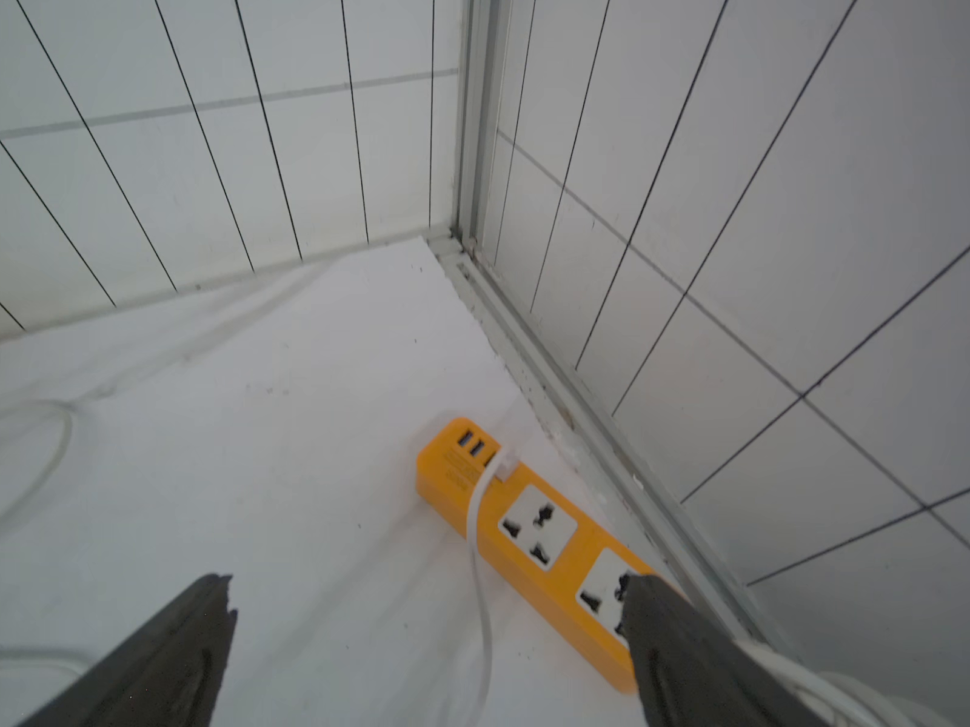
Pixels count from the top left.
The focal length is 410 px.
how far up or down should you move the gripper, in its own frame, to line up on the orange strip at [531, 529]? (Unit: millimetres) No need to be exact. 88 down
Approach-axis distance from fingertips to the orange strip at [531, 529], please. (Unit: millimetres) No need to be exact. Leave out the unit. 100
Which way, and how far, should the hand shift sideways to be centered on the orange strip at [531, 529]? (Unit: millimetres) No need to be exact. 54 right
